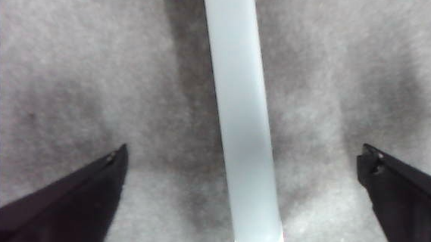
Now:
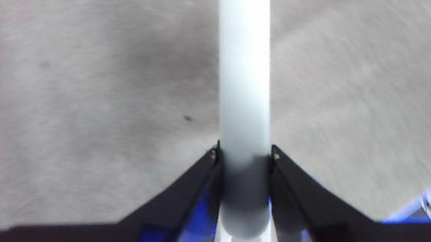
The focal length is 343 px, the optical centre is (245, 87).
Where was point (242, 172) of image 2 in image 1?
moved
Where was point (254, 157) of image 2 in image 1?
moved
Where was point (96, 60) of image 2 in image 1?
[29, 83]
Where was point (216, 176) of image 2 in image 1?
on the gripper
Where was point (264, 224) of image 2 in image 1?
moved
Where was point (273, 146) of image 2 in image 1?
on the gripper
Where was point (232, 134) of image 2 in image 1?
moved
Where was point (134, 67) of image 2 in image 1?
[99, 116]
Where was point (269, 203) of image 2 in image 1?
on the gripper
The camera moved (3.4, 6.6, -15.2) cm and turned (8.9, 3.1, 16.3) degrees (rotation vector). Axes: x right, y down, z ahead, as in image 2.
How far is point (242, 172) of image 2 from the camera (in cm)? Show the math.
Same point in image 1: it moved, so can't triangulate
Estimated depth ≈ 11.5 cm
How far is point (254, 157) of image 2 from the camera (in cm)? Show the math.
Same point in image 1: it moved, so can't triangulate
Estimated depth ≈ 11.5 cm
